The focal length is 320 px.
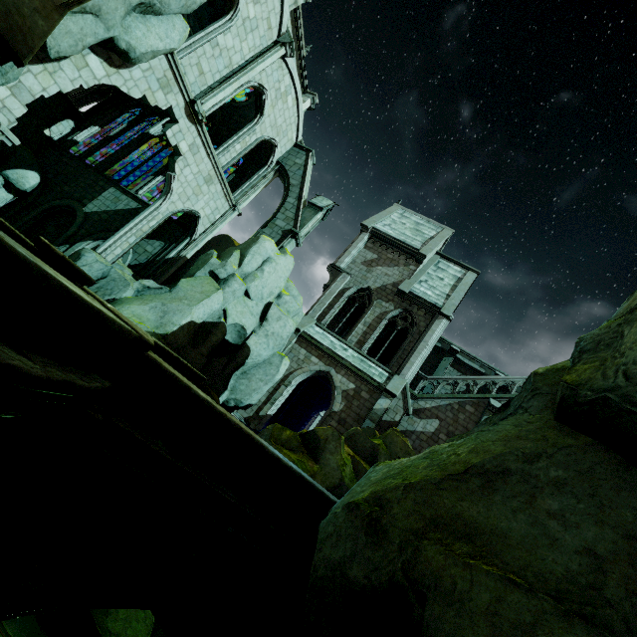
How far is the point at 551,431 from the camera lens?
3.91m

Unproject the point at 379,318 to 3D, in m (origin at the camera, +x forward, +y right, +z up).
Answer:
(21.05, 4.04, -0.03)

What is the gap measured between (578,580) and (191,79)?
18359mm

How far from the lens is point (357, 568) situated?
3258 millimetres

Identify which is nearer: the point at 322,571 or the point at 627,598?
the point at 627,598

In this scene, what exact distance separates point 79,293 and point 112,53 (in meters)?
12.4

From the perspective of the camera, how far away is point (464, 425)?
1831 cm

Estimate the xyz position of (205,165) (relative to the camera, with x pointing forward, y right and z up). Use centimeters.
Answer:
(1623, -576, 779)

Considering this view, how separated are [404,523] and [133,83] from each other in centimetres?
1594

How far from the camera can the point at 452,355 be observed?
2255cm

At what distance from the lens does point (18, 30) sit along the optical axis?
5.55m

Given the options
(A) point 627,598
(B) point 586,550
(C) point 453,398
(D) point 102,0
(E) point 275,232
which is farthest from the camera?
(C) point 453,398

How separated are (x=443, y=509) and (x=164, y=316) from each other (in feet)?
39.4

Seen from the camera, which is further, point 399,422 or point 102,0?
point 399,422

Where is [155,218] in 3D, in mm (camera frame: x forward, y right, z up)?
(15523, -7932, 4875)

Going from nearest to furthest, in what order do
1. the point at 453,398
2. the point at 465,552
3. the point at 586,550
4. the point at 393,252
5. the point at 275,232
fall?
the point at 586,550 → the point at 465,552 → the point at 275,232 → the point at 453,398 → the point at 393,252

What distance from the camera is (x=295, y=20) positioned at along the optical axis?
20172mm

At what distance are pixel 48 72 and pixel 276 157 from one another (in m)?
12.0

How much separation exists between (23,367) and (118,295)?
11811 mm

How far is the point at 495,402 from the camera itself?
60.2ft

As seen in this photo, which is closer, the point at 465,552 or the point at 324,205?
the point at 465,552

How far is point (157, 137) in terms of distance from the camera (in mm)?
23516

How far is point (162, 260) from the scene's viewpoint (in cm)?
1745
